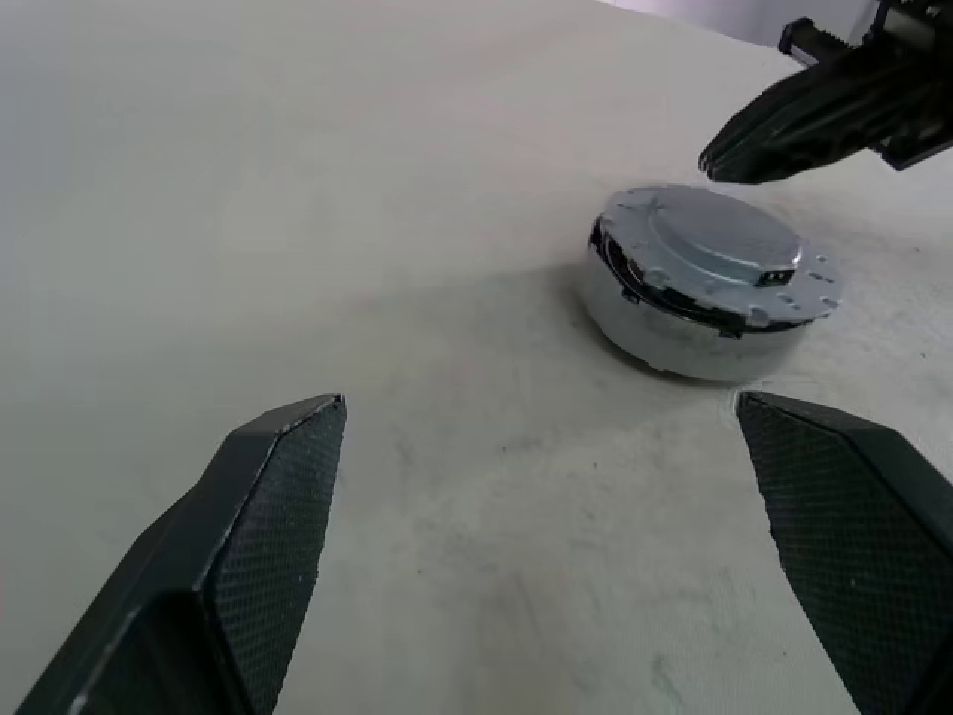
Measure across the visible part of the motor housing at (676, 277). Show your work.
Actual span ≈ 8.6 cm
Edge pixels: (586, 245), (809, 325)
Span in pixels = √((809 − 586)² + (325 − 245)²) = 237 px
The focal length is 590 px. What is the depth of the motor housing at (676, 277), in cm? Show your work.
Depth = focal length × actual span ÷ span in pixels = 590 × 8.6 ÷ 237 = 21.4 cm
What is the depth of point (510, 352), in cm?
23.2
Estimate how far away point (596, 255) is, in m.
0.230
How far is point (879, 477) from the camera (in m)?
0.067
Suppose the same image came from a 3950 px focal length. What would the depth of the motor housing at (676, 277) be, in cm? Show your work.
Depth = focal length × actual span ÷ span in pixels = 3950 × 8.6 ÷ 237 = 143.3 cm
